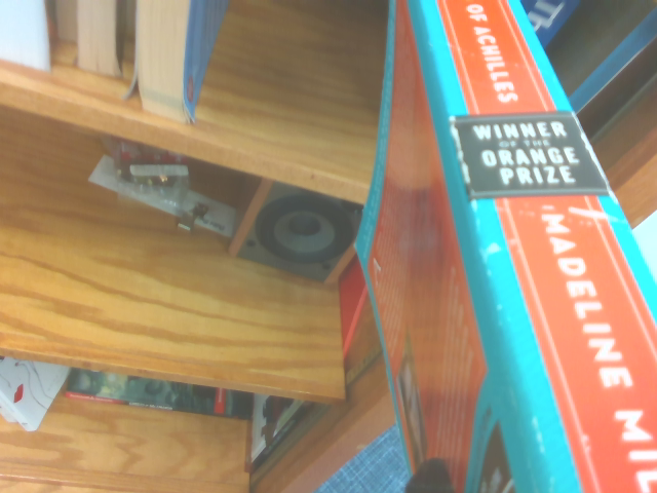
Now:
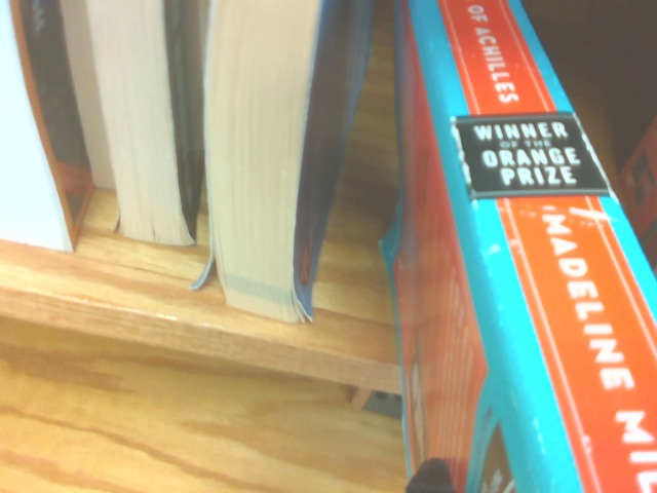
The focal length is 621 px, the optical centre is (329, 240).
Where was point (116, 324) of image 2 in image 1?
[78, 114]
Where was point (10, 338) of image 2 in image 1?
out of view
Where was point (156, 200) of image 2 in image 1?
[101, 43]
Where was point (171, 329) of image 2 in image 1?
[111, 119]
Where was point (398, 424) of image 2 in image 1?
[263, 268]
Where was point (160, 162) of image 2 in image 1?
[106, 19]
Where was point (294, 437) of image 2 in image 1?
[182, 272]
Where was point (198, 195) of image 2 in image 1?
[123, 48]
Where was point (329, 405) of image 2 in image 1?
[210, 252]
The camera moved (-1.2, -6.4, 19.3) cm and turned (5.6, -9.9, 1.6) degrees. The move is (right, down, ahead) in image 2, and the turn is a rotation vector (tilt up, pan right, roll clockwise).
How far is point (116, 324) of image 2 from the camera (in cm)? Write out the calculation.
Match in image 1: (78, 114)
Lens distortion: small
Without the rotation = (78, 114) rotated by (-5.6, 9.9, -1.6) degrees = (196, 186)
Parallax in y = 186 - 324 = -138 px
Pixels from centre = 186 - 240 = -54 px
Depth = (focal length · move down - pixels from centre · move ahead) / parallax = (621 · (-6.4) - (-54) · 19.3) / (-138) = (-3974.4 - (-1042.2)) / (-138) = -2932.2 / (-138) = 21.2 cm
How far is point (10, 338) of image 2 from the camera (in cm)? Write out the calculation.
Match in image 1: out of view, so can't triangulate
Depth ≈ 57.0 cm
